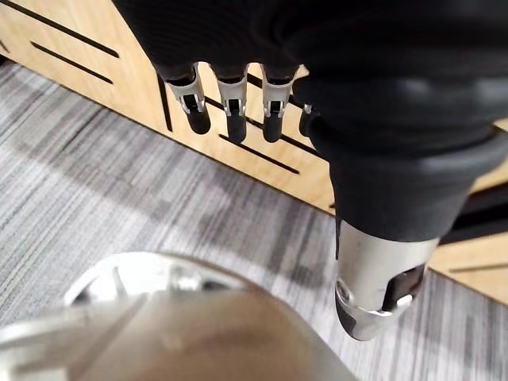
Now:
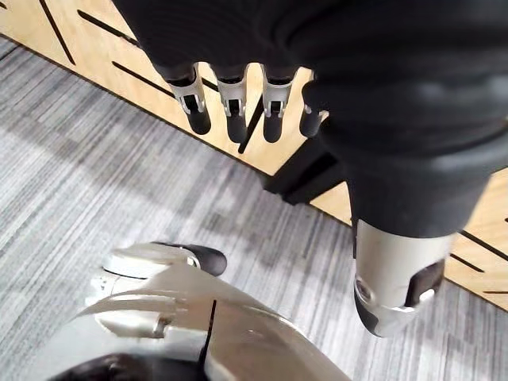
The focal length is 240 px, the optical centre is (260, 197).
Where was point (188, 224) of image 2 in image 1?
[278, 280]
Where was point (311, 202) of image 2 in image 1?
hidden
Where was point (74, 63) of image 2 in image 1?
[170, 131]
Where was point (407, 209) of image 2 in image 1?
on the gripper
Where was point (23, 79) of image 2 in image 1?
[112, 143]
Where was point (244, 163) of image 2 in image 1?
[321, 210]
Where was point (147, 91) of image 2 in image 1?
[244, 156]
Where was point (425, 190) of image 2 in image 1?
on the gripper
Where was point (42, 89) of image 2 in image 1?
[131, 152]
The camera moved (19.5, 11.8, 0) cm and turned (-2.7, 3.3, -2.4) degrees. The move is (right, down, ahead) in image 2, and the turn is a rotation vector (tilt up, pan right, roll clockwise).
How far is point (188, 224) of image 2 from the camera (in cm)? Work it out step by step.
Same point in image 1: (278, 280)
Lens distortion: small
With the camera's turn undone = (278, 280) rotated by (2.7, -3.3, 2.4) degrees = (261, 268)
Shift in x = 261 - 188 = 73 px
Pixels from centre = 261 - 260 = 1 px
Depth = (focal length * move right - pixels from centre * move ahead) / shift = (240 * 19.5 - 1 * 0) / 73 = (4680 - 0) / 73 = 4680 / 73 = 64.1 cm
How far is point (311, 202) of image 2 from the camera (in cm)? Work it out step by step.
Same point in image 1: hidden, so can't triangulate
Estimated depth ≈ 67.9 cm
